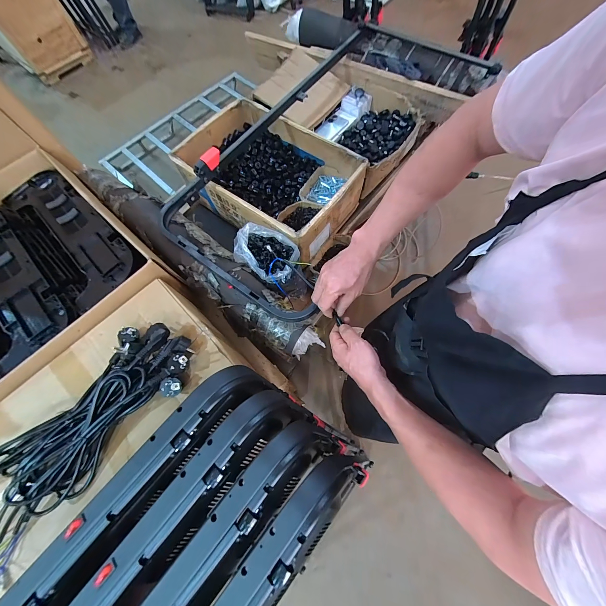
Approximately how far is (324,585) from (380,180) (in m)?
1.601

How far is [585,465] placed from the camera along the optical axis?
0.189 metres

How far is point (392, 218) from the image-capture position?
448 millimetres

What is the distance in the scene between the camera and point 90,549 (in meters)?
0.335

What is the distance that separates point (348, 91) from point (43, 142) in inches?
38.67

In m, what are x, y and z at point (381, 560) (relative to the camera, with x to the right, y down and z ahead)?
(0.335, 1.096, 1.124)

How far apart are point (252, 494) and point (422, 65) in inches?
49.85

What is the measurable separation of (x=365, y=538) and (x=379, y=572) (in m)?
0.136

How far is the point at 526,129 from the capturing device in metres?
0.300

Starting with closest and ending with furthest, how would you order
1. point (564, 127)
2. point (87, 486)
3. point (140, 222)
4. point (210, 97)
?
point (564, 127) < point (87, 486) < point (140, 222) < point (210, 97)

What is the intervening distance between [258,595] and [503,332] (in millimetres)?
402

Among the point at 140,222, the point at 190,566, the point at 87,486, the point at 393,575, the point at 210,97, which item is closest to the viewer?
the point at 190,566

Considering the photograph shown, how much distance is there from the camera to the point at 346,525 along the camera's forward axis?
1.144 metres

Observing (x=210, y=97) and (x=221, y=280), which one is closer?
(x=221, y=280)

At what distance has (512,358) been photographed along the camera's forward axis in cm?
23.3

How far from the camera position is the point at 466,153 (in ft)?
1.240

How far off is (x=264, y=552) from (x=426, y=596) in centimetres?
130.7

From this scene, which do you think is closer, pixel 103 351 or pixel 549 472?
pixel 549 472

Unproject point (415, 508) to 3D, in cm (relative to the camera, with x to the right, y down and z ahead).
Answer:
(49.8, 91.0, 116.9)

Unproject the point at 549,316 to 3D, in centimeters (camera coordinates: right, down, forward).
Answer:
(21.4, 1.2, 22.9)

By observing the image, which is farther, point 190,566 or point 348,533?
point 348,533

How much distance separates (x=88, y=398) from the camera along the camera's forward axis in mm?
478

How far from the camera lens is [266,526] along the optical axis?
0.336 meters
